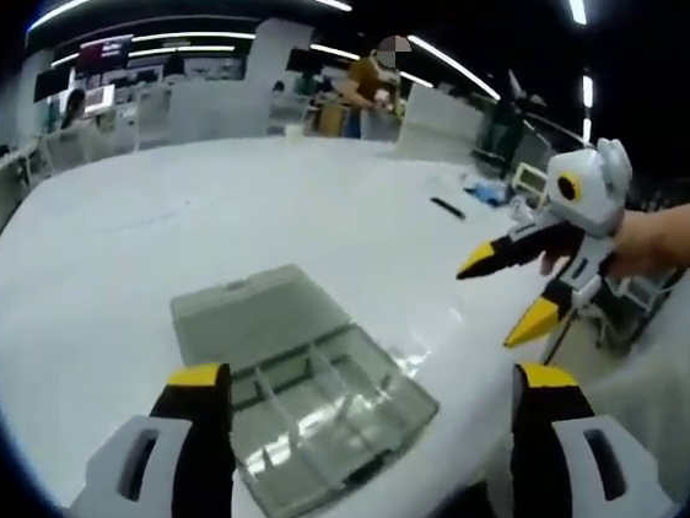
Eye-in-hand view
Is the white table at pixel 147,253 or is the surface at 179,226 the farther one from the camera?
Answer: the surface at 179,226
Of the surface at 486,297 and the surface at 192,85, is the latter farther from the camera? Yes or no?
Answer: yes
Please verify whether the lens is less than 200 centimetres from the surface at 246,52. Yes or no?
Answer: no
